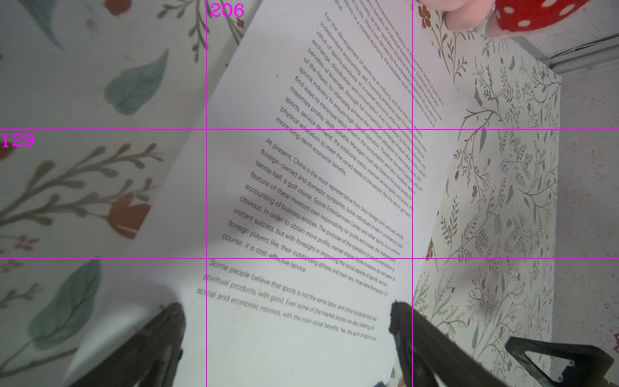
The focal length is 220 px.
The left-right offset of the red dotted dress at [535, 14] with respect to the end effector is 20.0cm right.
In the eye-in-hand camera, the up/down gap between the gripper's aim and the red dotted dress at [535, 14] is 12.9cm up.
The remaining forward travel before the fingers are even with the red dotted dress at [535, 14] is 15.2cm.
